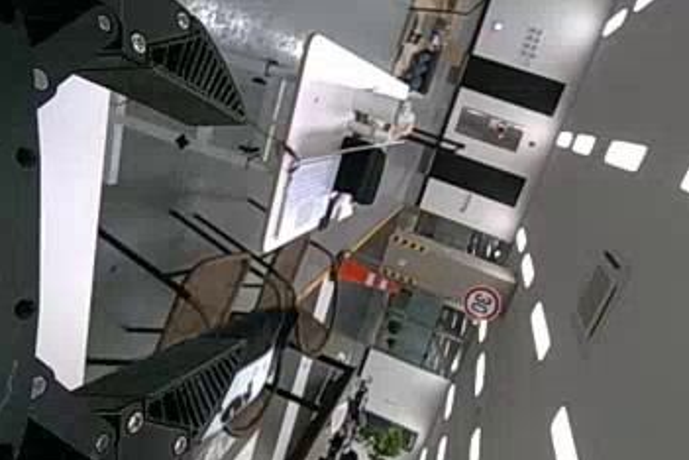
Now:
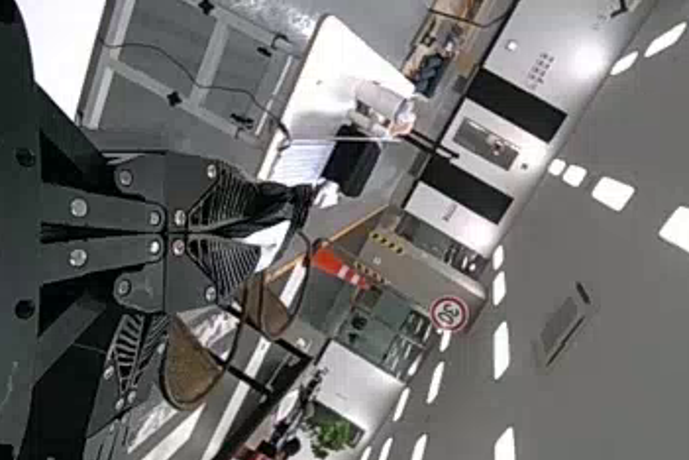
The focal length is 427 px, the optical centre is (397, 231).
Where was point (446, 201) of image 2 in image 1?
[459, 192]
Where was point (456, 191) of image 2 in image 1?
[468, 181]
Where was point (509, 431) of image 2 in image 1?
[562, 410]
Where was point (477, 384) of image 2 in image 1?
[522, 368]
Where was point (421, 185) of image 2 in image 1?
[432, 181]
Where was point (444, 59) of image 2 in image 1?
[433, 53]
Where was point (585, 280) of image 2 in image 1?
[614, 248]
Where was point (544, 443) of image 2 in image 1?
[600, 416]
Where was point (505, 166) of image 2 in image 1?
[512, 147]
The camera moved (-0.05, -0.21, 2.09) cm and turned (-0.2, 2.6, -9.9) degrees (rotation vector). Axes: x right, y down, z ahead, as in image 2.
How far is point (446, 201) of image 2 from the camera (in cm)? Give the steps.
Same point in image 1: (459, 192)
Lens distortion: small
With the camera's turn undone = (459, 192) rotated by (0.2, -2.6, 9.9) degrees = (445, 200)
Shift in x = 445 - 446 = -1 px, too small to triangulate
Depth by eye ≈ 899.8 cm
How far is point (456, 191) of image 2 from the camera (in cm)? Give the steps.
Same point in image 1: (468, 181)
Lens distortion: small
With the camera's turn undone = (468, 181) rotated by (0.2, -2.6, 9.9) degrees = (456, 191)
Shift in x = 456 - 456 = 0 px, too small to triangulate
Depth by eye ≈ 892.7 cm
